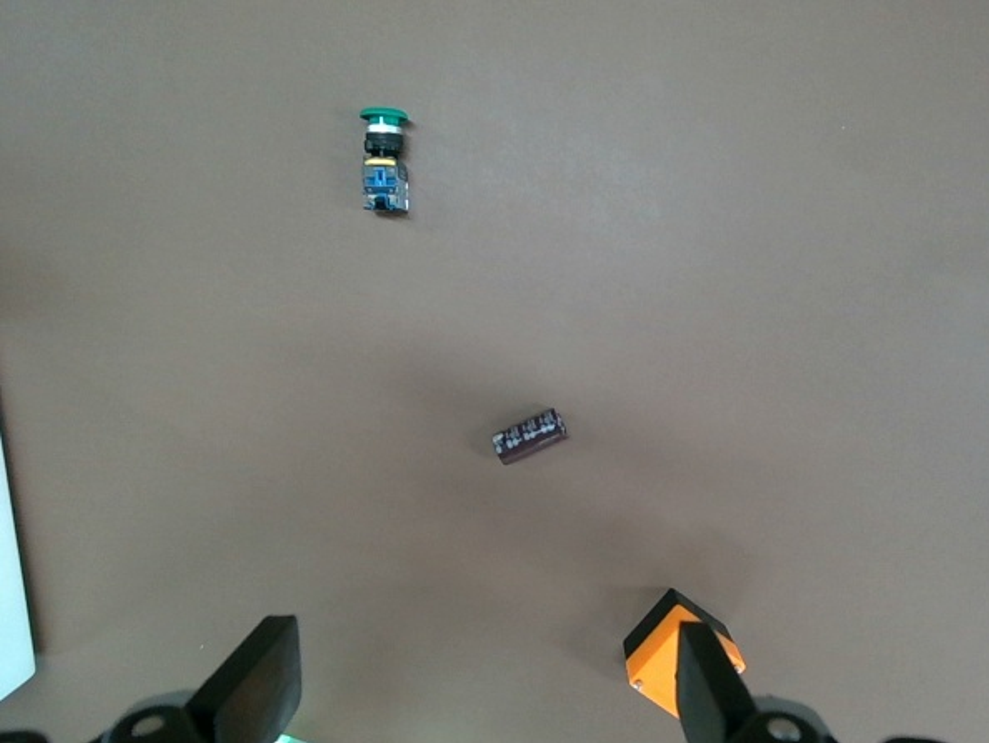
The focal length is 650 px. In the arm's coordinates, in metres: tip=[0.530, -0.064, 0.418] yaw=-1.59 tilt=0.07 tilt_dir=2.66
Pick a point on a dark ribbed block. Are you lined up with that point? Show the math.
Dark ribbed block: at (531, 435)
Going straight down, the gripper lands at: (535, 385)
Gap right in the image: about -0.002 m
Gap up in the image: about -0.040 m
Image right, in the arm's axes = (cos(yaw), sin(yaw)) = (cos(-1.59), sin(-1.59)) = (-0.019, -1.000)
Image up, in the arm's axes = (-sin(yaw), cos(yaw)) = (1.000, -0.019)
Move = gap right * image right + gap up * image up = -0.002 * (-0.019, -1.000) + (-0.040) * (1.000, -0.019) = (-0.040, 0.003) m
Goal = tip + move = (0.530, -0.064) + (-0.040, 0.003) = (0.490, -0.061) m
Distance to move = sqrt((-0.040)^2 + 0.003^2) = 0.040 m
Lined up (within 0.02 m)? 0.040 >= 0.02, so no
